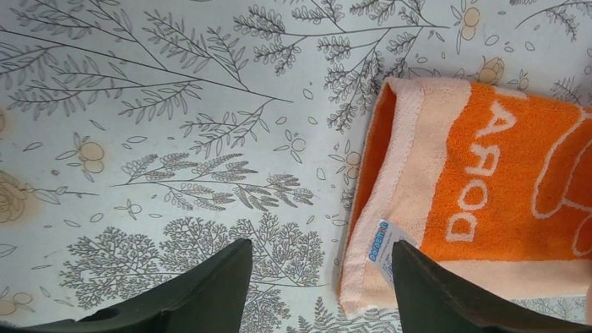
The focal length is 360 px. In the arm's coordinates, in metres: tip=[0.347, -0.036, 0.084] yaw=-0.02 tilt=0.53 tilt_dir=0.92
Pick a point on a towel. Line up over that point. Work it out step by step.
Towel: pixel (516, 177)
Going straight down, the gripper lands at: (280, 174)
Offset right in the image ≈ 0.170 m
Offset up in the image ≈ -0.020 m
Image right, in the arm's axes = (cos(yaw), sin(yaw)) = (cos(-0.02), sin(-0.02)) = (1.000, -0.020)
Image up, in the arm's axes = (-sin(yaw), cos(yaw)) = (0.020, 1.000)
Move = offset right × image right + offset up × image up = 0.170 × (1.000, -0.020) + (-0.020) × (0.020, 1.000) = (0.170, -0.023) m
New position = tip + move = (0.347, -0.036) + (0.170, -0.023) = (0.517, -0.059) m
Length of the move = √(0.170² + (-0.023)²) = 0.172 m
Lined up to begin with (within 0.02 m)? 0.172 ≥ 0.02, so no
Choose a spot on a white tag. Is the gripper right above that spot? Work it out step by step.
White tag: pixel (389, 232)
Going straight down, the gripper lands at: (280, 174)
Offset right in the image ≈ 0.070 m
Offset up in the image ≈ -0.046 m
Image right, in the arm's axes = (cos(yaw), sin(yaw)) = (cos(-0.02), sin(-0.02)) = (1.000, -0.020)
Image up, in the arm's axes = (-sin(yaw), cos(yaw)) = (0.020, 1.000)
Move = offset right × image right + offset up × image up = 0.070 × (1.000, -0.020) + (-0.046) × (0.020, 1.000) = (0.069, -0.047) m
New position = tip + move = (0.347, -0.036) + (0.069, -0.047) = (0.416, -0.083) m
Length of the move = √(0.069² + (-0.047)²) = 0.083 m
Lined up (within 0.02 m)? 0.083 ≥ 0.02, so no
